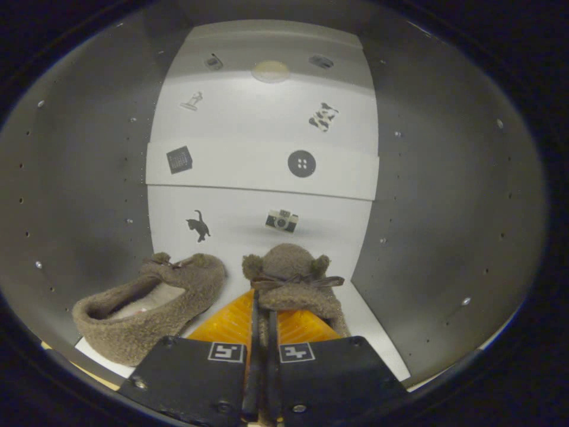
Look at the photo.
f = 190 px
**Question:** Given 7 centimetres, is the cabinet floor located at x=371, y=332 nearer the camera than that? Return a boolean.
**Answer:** false

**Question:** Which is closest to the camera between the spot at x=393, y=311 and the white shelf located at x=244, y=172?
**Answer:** the spot at x=393, y=311

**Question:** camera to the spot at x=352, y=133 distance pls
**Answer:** approximately 25.1 centimetres

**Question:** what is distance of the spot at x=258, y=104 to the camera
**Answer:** approximately 23.5 centimetres

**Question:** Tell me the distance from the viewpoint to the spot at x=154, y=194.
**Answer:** approximately 25.1 centimetres

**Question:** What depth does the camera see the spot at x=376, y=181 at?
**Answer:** approximately 26.6 centimetres

